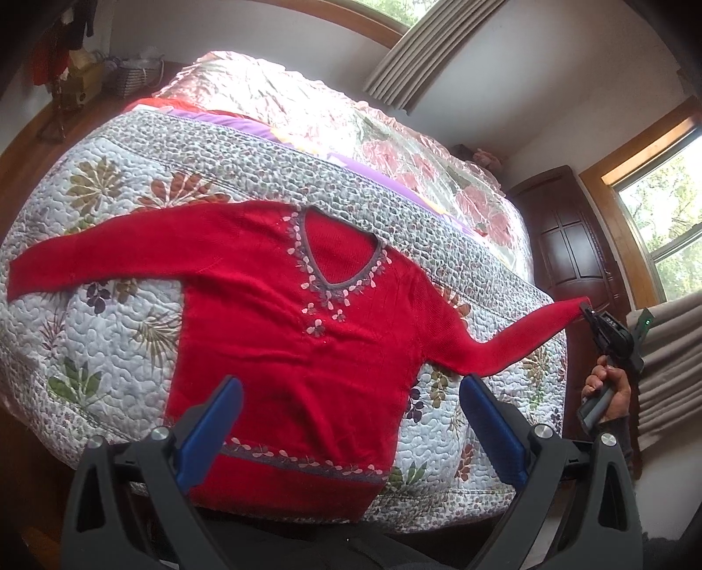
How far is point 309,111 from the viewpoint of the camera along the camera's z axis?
3.187 ft

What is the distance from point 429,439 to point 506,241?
1.038m

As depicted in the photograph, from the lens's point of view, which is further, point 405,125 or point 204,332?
point 405,125

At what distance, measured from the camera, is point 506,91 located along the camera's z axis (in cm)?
122.2

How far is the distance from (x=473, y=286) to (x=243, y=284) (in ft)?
1.745

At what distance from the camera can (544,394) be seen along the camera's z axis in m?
0.631

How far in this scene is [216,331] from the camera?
1.225ft

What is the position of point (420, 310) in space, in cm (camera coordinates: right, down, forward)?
(14.3, 2.4, 54.7)

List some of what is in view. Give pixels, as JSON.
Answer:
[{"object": "quilted bedspread", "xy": [88, 360]}]

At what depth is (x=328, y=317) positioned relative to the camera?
1.510ft

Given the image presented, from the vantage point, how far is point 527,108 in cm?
128.2

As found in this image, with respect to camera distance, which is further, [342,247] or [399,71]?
[399,71]

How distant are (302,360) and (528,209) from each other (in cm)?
166.3

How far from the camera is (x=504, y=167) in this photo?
1737 mm

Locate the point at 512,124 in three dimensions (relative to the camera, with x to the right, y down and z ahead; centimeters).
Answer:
(123.8, -133.9, 146.5)

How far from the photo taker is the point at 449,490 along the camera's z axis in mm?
500

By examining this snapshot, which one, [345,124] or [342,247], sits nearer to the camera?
[342,247]

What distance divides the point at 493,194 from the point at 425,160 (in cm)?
42.1
